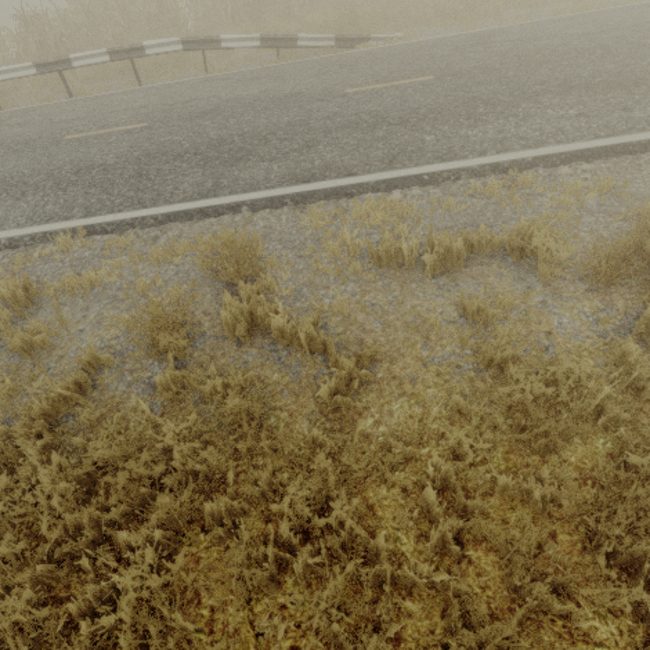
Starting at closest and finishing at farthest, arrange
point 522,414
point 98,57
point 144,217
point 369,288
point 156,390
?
point 522,414, point 156,390, point 369,288, point 144,217, point 98,57

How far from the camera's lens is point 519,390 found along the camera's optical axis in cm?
370

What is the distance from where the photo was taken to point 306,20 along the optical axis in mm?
14191

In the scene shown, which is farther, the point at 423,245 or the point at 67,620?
the point at 423,245

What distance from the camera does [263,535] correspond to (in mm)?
3242

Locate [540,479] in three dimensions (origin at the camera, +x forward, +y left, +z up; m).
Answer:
(3.33, -1.60, -1.17)

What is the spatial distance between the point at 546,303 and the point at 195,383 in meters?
3.52

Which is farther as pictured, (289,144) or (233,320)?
(289,144)

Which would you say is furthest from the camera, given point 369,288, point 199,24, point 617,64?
point 199,24

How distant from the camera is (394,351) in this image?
14.1 ft

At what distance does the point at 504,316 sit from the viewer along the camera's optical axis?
448cm

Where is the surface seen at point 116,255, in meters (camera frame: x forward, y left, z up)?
(6.11, 2.91, 0.95)

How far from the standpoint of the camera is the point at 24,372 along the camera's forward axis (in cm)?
454

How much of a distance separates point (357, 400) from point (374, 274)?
1678mm

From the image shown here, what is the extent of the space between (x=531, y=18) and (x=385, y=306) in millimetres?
11959

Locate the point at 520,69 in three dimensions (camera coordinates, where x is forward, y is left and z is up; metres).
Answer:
(8.98, -3.68, 4.79)

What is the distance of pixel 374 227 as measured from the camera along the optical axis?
19.5ft

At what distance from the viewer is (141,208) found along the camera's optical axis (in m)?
6.72

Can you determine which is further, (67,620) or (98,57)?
(98,57)

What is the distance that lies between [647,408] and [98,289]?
5.93m

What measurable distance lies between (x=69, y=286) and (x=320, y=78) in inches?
297

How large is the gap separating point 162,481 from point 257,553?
1.00 metres

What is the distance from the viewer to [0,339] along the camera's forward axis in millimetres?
4985
